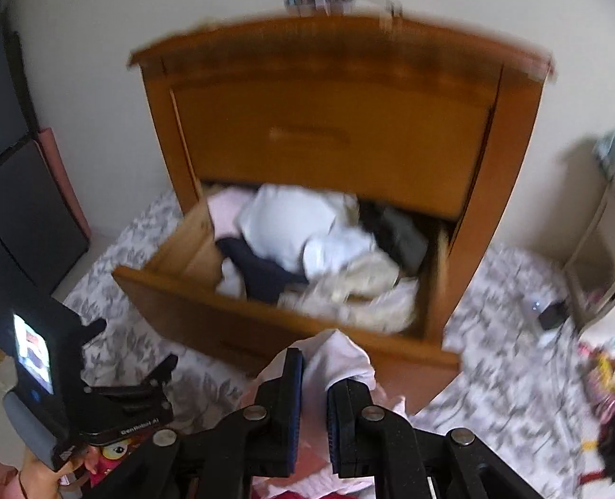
Locate any drawer with one point. (284, 324)
The surface at (129, 227) — depth? A rough figure will do. Reply in plain English. About 32 inches.
I'm checking: the surface at (521, 112) further than 5 inches from the camera? (yes/no) Yes
